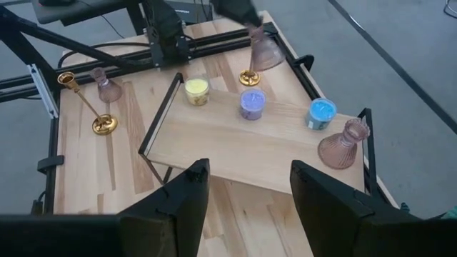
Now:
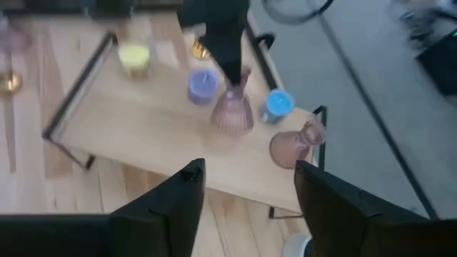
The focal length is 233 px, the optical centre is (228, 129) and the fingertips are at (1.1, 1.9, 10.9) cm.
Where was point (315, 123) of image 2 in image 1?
[357, 121]
